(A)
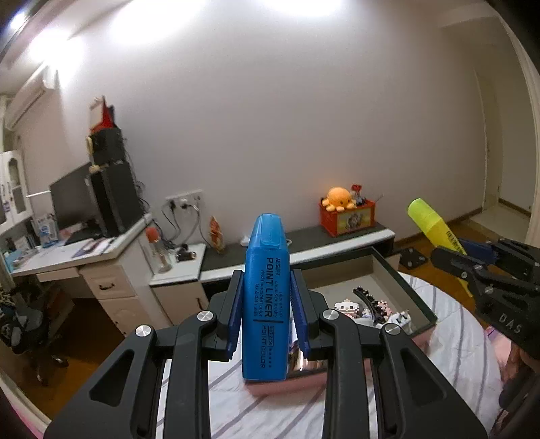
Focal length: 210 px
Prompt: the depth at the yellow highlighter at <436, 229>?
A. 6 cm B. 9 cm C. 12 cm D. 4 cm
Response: C. 12 cm

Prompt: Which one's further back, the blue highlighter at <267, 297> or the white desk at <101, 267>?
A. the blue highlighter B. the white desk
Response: B. the white desk

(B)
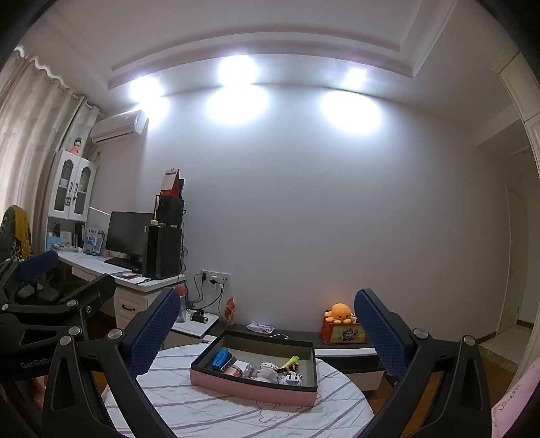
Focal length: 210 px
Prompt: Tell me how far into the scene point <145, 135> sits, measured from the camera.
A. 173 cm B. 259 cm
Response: A. 173 cm

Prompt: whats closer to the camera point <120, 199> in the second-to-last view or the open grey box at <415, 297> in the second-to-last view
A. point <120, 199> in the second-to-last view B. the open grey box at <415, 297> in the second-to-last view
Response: B. the open grey box at <415, 297> in the second-to-last view

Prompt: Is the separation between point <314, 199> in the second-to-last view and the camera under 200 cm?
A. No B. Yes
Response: B. Yes

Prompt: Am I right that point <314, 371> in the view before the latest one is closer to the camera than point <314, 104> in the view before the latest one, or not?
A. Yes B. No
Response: A. Yes

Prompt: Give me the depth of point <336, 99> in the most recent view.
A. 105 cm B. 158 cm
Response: B. 158 cm

